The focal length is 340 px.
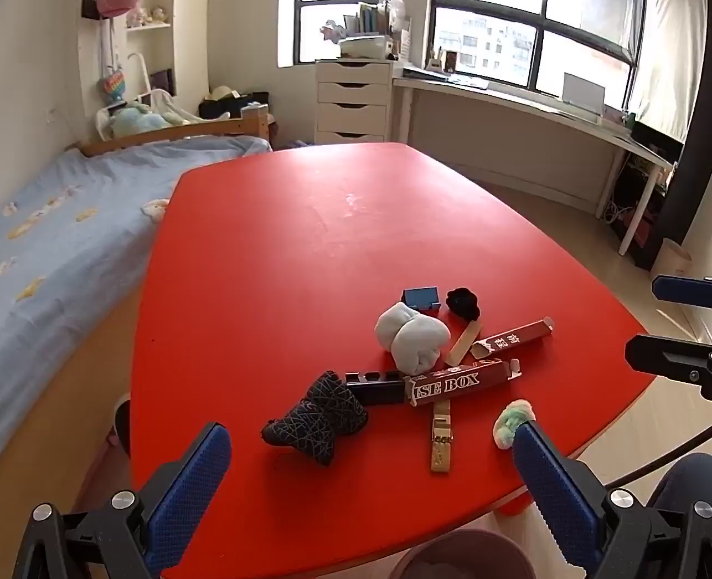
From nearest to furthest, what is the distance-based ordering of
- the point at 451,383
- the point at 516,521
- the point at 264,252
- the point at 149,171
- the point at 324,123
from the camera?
the point at 451,383
the point at 264,252
the point at 516,521
the point at 149,171
the point at 324,123

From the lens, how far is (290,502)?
0.168 metres

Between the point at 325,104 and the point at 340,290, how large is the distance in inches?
54.63

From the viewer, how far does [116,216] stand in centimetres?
60.2

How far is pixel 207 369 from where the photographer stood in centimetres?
24.5

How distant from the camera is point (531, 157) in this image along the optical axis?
5.745ft

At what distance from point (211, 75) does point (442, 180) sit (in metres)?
2.153

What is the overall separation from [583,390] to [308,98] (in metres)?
2.217

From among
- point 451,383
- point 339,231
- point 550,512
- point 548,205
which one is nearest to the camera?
point 550,512

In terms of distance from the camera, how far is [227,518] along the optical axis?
0.514 feet

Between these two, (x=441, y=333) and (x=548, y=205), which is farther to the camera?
(x=548, y=205)

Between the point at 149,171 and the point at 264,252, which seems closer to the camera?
the point at 264,252

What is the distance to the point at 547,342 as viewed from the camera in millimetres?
274

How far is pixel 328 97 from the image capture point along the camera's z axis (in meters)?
1.378

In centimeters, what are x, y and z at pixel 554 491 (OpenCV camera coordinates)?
(5.3, 5.3, 6.8)

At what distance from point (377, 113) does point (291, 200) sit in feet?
3.695

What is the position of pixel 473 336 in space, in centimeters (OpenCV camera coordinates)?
(9.9, 3.8, 27.3)

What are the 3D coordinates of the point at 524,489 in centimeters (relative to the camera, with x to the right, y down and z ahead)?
(11.4, 13.2, 18.1)

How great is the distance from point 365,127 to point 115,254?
1230mm

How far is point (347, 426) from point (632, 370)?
27.9cm

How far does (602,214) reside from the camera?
1.716 metres

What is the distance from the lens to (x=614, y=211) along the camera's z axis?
1.615 m

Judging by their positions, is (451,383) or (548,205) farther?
(548,205)
